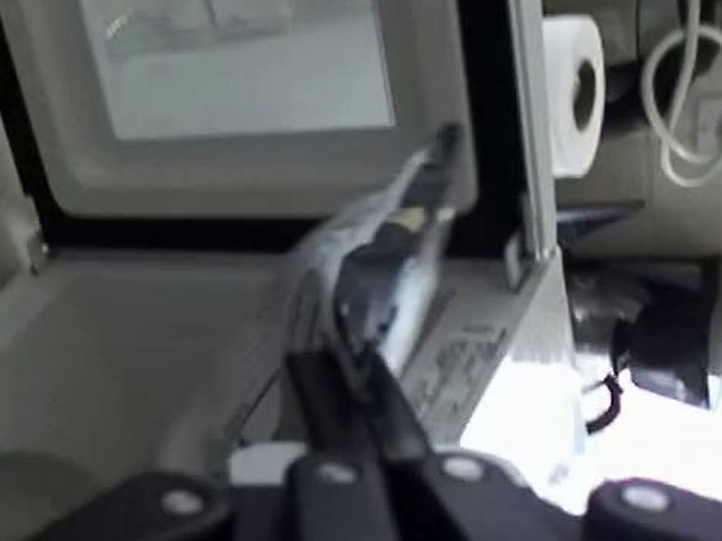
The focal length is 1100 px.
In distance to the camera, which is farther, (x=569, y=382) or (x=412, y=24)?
(x=569, y=382)

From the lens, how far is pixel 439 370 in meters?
0.46

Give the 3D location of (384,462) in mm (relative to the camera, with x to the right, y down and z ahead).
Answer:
(3, 24, 139)

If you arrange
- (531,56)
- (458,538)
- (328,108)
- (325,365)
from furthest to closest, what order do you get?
(328,108) > (531,56) > (325,365) > (458,538)

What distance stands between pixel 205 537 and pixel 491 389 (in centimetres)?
33.0

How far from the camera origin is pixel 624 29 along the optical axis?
1091 mm

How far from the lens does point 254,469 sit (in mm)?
144

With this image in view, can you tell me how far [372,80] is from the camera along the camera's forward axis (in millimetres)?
505

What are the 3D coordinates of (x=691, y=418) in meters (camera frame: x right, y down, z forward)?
(0.362, 0.169, 1.347)

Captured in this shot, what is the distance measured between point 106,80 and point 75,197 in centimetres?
6.7

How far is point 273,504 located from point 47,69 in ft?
1.57

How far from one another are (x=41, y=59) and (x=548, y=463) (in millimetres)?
318

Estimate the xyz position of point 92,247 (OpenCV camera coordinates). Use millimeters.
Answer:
(-148, -14, 600)

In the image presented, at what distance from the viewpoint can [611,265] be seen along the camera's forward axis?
1.30m

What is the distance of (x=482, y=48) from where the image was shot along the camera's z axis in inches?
18.38

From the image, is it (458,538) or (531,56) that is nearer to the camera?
(458,538)

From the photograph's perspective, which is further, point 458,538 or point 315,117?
point 315,117

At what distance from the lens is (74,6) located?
553mm

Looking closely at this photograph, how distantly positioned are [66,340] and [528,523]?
0.49 m

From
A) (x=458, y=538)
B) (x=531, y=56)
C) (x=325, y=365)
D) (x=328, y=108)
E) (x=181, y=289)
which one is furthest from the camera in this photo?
(x=181, y=289)

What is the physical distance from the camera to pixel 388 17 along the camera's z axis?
48.1 centimetres

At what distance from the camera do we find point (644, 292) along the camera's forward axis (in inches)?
50.31

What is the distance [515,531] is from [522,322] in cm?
35.7
